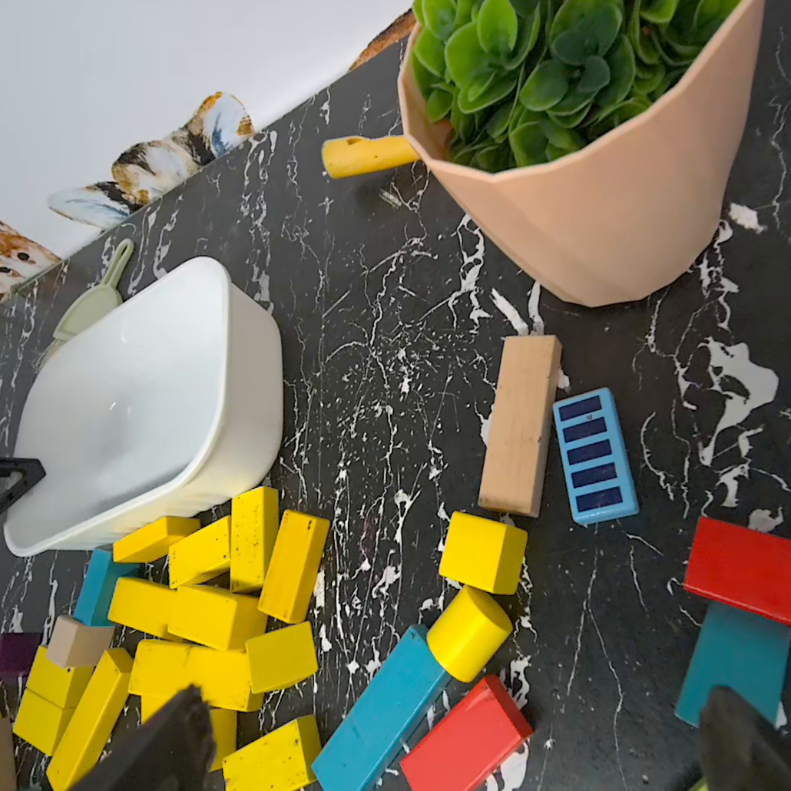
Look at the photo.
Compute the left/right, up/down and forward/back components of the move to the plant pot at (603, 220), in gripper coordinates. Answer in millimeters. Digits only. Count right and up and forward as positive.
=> [54, 64, 144]
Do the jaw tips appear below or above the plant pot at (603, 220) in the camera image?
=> Below.
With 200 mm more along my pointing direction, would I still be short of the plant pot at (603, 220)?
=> No.
